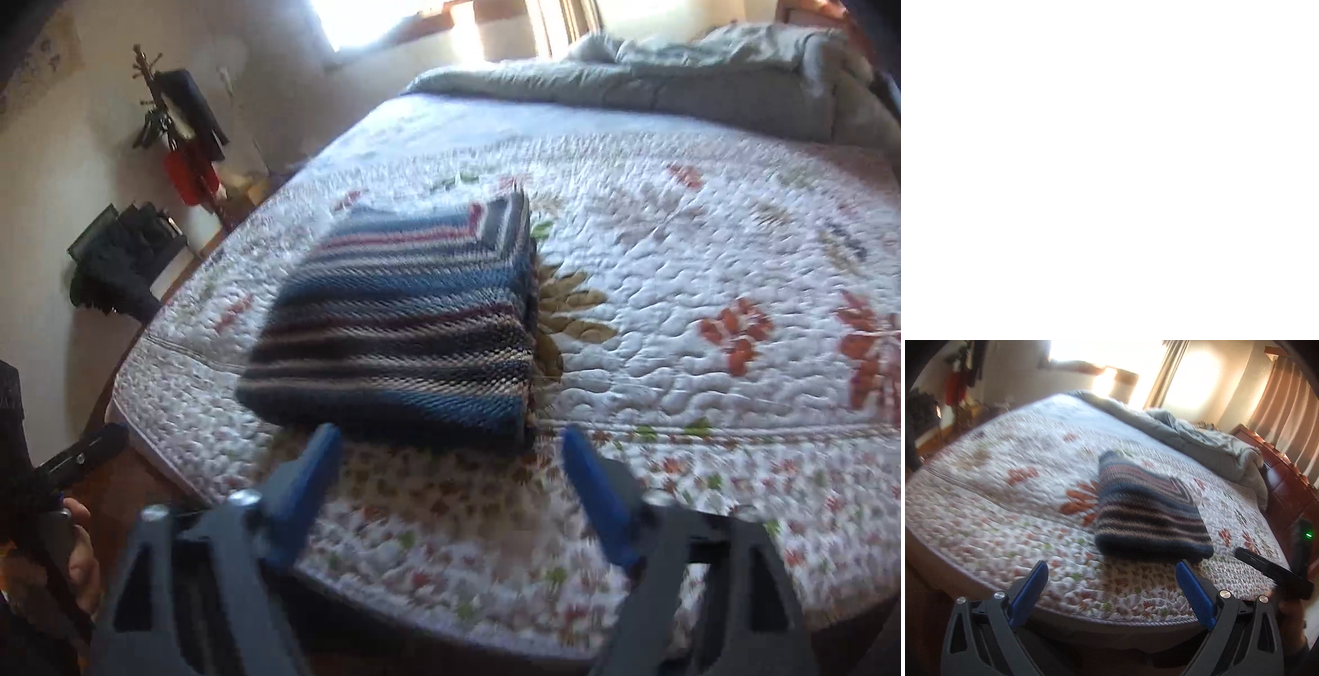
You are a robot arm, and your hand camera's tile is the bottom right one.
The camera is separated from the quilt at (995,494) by 10.0 inches.
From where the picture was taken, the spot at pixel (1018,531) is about 9.0 inches away.
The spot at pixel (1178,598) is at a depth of 9.7 inches.
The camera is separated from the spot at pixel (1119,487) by 10.7 inches.
